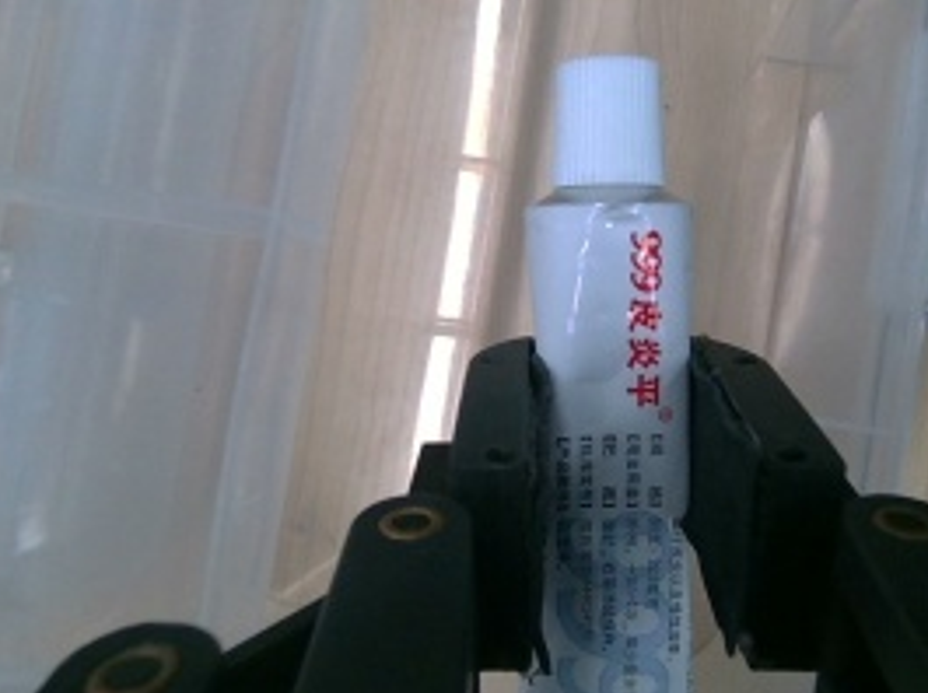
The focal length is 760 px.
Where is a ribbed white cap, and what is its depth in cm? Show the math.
Location: (607, 113)
Edges: (607, 57), (607, 183)
Size in the image = 183 - 57 = 126 px
True size ~ 1.7 cm
Distance = focal length * true size / size in the image = 760 * 1.7 / 126 = 10.3 cm
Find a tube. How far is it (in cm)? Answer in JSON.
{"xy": [618, 376], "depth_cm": 9.7}
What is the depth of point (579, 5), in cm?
25.7
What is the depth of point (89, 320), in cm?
26.5
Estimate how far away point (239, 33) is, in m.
0.264
